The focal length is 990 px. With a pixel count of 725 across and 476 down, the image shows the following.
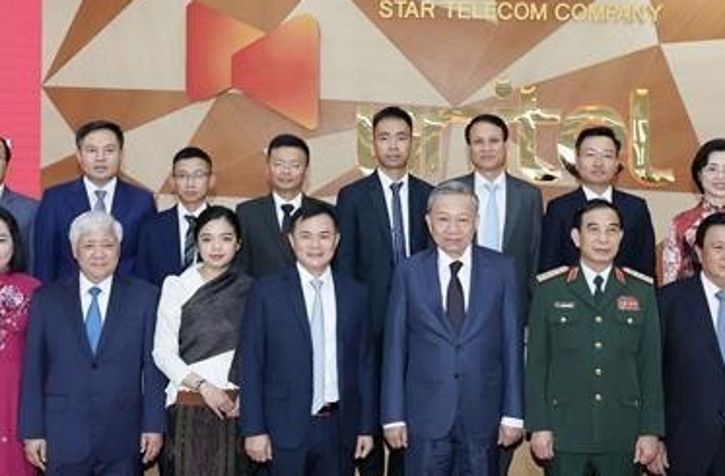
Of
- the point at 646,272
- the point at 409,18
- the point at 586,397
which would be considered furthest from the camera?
the point at 409,18

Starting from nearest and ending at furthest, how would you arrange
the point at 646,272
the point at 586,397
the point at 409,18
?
the point at 586,397 < the point at 646,272 < the point at 409,18

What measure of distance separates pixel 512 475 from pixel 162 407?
175cm

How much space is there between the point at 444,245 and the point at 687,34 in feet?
11.0

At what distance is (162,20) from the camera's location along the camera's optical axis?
626cm

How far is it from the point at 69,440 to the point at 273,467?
2.33ft

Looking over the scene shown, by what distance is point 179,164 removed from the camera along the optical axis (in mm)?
4339

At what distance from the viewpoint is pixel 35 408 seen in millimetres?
3513

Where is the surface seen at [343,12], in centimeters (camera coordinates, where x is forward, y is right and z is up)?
(621, -11, 138)

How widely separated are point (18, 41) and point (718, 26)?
4.28 meters

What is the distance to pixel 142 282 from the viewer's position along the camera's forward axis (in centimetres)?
366

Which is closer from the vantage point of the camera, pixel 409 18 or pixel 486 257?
pixel 486 257

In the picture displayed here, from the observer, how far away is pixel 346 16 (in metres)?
6.21

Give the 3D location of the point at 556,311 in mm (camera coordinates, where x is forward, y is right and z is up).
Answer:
(3438, 685, -260)

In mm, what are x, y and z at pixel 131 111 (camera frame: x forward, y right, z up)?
(6224, -1400, 762)

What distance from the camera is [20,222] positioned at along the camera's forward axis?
14.4 feet

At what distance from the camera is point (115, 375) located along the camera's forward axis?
353cm

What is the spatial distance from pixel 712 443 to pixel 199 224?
1.96 metres

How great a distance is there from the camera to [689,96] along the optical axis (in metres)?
6.05

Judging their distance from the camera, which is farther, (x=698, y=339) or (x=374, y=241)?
(x=374, y=241)

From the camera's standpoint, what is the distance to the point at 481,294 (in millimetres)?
3468

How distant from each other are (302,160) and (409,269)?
3.01ft

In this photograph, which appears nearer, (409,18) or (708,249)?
(708,249)
